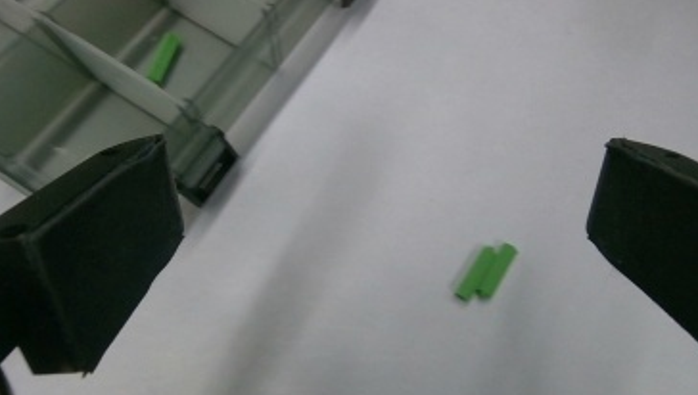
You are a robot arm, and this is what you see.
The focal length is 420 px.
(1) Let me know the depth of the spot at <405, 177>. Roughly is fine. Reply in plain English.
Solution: Its depth is about 0.18 m.
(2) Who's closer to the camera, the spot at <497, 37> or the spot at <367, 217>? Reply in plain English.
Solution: The spot at <367, 217> is the nearer one.
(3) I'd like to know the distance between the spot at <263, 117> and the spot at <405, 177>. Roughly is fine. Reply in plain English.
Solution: It's about 0.07 m.
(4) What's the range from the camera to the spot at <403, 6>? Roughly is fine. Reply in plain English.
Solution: That's 0.21 m.
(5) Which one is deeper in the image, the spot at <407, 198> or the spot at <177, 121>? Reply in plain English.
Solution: The spot at <407, 198>, it's more distant.
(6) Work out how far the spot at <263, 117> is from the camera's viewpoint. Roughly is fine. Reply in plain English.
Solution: It's roughly 0.19 m from the lens.
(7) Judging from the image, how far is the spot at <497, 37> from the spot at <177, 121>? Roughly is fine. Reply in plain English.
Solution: About 0.16 m apart.
